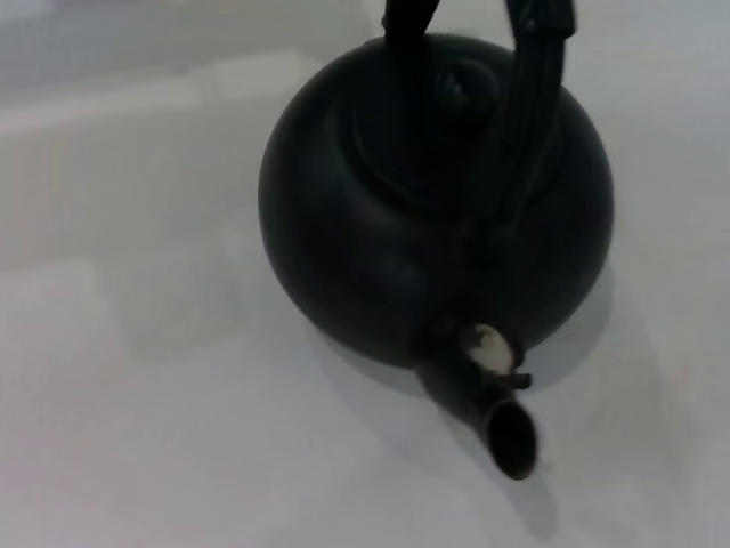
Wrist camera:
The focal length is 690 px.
Check if point (x=192, y=117) is closer to camera than the teapot @ (x=432, y=207).
No.

Find the distance between point (x=706, y=438) and the camera. Report lengths in centimeters. Leave out the unit.
26.0

Which one is deeper in the image, point (x=269, y=112) or point (x=343, y=330)?
point (x=269, y=112)

Guess how far point (x=584, y=230) is from the lens. Report lengths in centimeters. Leave out the unit.
22.0

what is distance of point (x=451, y=256) to the camera
Report lengths in centimeters. Leave out the unit.
20.0

What is the direct line distance between point (x=269, y=112) and the teapot @ (x=432, y=207)? Report lengths in centimeters. Leave out the unit.
14.5

